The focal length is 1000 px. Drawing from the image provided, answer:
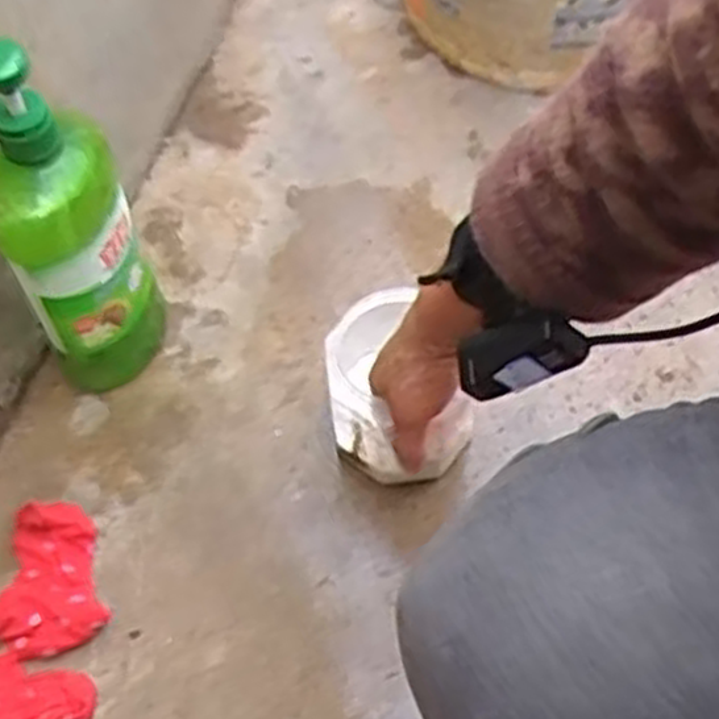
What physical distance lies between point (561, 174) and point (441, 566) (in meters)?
0.202

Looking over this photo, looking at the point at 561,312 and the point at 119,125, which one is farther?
the point at 119,125

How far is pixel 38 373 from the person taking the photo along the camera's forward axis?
76.1 cm

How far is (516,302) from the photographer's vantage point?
50.6 centimetres

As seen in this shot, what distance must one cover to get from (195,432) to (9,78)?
27.5cm

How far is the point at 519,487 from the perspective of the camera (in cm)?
30.9

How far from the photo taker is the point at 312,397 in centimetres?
75.0

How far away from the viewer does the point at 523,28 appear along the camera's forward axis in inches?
32.87

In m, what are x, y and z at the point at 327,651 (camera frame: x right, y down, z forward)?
(-0.021, 0.190, 0.643)

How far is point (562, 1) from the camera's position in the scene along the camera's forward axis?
31.75 inches

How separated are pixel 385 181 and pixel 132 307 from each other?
244mm

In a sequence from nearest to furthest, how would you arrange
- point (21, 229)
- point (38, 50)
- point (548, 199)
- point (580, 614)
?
1. point (580, 614)
2. point (548, 199)
3. point (21, 229)
4. point (38, 50)

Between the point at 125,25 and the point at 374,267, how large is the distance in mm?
264

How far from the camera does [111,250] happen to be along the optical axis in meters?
0.669

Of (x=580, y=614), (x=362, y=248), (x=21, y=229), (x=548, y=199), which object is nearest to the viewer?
(x=580, y=614)

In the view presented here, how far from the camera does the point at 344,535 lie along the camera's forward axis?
68.8 cm

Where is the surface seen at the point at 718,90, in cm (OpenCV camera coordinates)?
(12.0, -8.9, 33.8)

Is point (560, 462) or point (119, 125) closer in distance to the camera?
point (560, 462)

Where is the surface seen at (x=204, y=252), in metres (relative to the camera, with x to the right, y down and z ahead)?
(-0.124, -0.085, 0.823)

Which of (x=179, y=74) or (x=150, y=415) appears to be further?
(x=179, y=74)

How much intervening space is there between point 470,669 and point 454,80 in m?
0.694

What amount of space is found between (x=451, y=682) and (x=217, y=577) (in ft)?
1.351

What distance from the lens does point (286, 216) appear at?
83.8 centimetres
